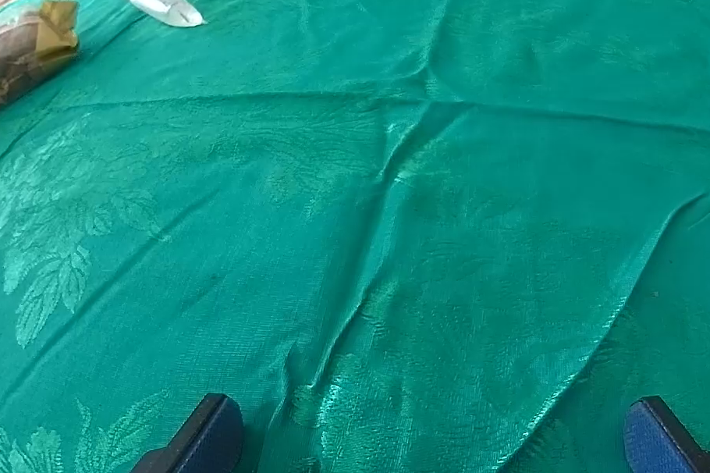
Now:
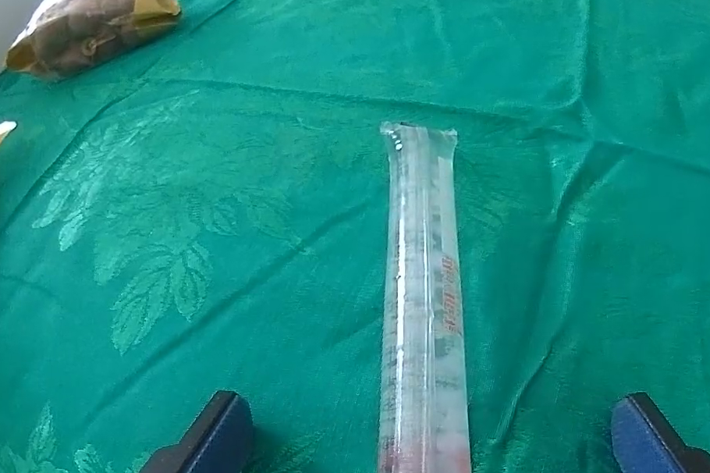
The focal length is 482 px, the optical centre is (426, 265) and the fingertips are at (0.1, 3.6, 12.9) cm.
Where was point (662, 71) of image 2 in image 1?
[524, 29]
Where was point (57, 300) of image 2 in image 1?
out of view
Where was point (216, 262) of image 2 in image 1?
[93, 259]
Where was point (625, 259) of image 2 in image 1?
[454, 206]
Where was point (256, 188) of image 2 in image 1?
[128, 191]
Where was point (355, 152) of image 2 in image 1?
[211, 144]
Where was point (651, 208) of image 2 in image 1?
[486, 156]
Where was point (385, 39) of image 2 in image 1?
[255, 39]
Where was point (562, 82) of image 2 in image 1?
[412, 53]
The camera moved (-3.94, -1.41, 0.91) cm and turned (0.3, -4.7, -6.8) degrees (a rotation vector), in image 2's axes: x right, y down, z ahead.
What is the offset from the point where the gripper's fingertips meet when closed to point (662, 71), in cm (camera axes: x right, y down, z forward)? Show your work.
Match in image 1: (524, 29)
Lens distortion: too large to triangulate
Depth ≈ 21.7 cm
Right of the camera ≈ 12.4 cm
Down from the camera ≈ -10.2 cm
From the fingertips = (right, down, depth) - fingertips = (12.4, -10.2, 21.7) - (0.1, 3.6, 12.9) = (12.3, -13.8, 8.8) cm
Would closing now pinch that exact spot? no
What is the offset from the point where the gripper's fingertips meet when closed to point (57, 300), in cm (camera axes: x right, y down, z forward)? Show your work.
Match in image 1: out of view, so can't triangulate
Depth ≈ 13.5 cm
Right of the camera ≈ -13.3 cm
Down from the camera ≈ 1.2 cm
From the fingertips = (right, down, depth) - fingertips = (-13.3, 1.2, 13.5) - (0.1, 3.6, 12.9) = (-13.4, -2.4, 0.6) cm
Would closing now pinch that exact spot? no
